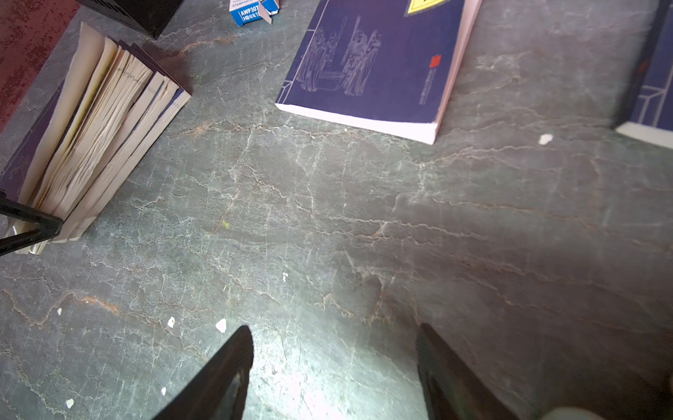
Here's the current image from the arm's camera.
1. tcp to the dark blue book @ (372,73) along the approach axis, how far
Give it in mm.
About 132 millimetres, forward only.
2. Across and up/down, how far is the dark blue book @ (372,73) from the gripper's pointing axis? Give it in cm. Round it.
Move 3 centimetres to the right and 9 centimetres up.
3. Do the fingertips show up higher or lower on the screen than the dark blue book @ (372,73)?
The fingertips are lower in the shot.
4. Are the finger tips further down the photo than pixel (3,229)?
Yes.
